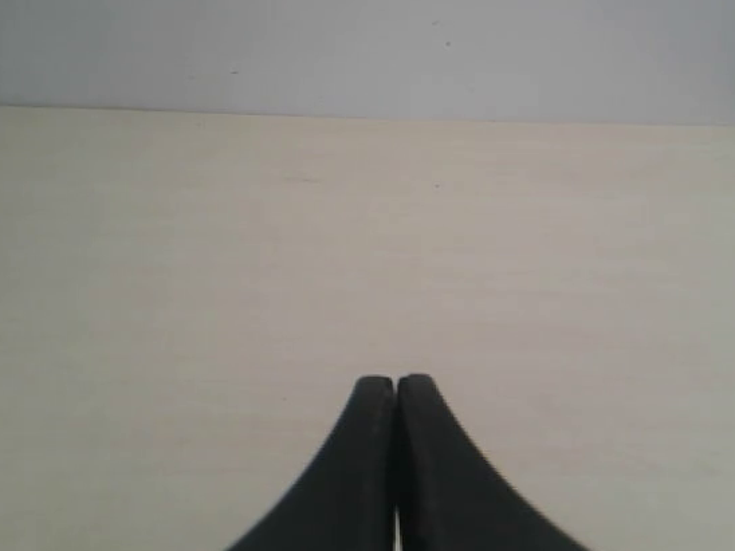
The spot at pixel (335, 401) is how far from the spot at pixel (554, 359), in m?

0.131 meters.

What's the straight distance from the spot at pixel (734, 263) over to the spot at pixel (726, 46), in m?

0.277 meters.

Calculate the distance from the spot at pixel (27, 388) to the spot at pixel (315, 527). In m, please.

0.340 meters.

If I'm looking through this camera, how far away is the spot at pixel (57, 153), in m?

0.588 meters.

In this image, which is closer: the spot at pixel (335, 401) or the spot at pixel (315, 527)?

The spot at pixel (315, 527).

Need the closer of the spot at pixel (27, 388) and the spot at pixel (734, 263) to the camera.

The spot at pixel (27, 388).

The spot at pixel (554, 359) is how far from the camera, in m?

0.389 meters.

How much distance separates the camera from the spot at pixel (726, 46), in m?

0.631 meters.

